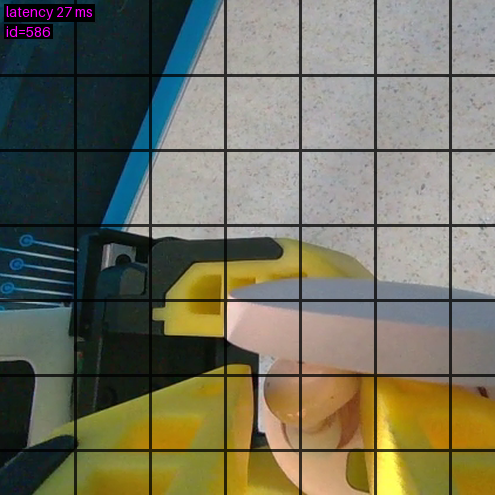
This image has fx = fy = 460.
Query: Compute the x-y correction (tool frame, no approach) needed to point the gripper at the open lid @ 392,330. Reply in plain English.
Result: Shift it 12 mm right and 29 mm up.
